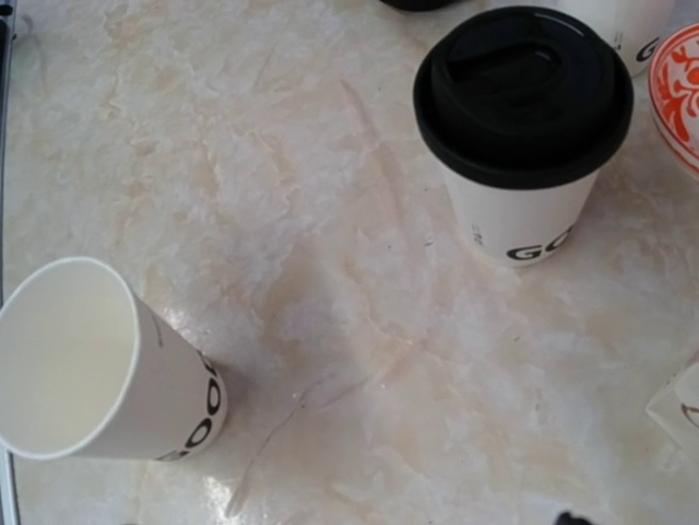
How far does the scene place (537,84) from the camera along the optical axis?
197 millimetres

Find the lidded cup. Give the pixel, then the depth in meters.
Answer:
(522,131), 0.189 meters

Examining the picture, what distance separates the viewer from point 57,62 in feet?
1.627

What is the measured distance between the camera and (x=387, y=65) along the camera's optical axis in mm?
384

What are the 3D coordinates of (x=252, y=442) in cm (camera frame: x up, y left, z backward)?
(-9.7, 5.0, -29.2)

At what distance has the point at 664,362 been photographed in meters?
0.257

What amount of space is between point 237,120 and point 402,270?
17.4 cm

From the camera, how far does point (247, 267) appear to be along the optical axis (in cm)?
33.9

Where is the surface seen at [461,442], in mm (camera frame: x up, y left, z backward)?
(-89, -58, -266)

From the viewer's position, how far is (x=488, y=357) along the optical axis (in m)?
0.281

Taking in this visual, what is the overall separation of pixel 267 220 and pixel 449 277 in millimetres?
121

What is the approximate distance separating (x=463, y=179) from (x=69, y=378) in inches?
8.42

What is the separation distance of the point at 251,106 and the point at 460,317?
0.220 m

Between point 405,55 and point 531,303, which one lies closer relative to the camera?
point 531,303

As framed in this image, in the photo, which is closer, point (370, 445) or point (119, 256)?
point (370, 445)

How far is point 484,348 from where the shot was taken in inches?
11.17

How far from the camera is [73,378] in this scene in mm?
267

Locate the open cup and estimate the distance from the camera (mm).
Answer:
(104, 372), 295 mm

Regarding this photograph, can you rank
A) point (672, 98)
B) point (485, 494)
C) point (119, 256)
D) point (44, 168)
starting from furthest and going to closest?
point (44, 168) → point (119, 256) → point (672, 98) → point (485, 494)
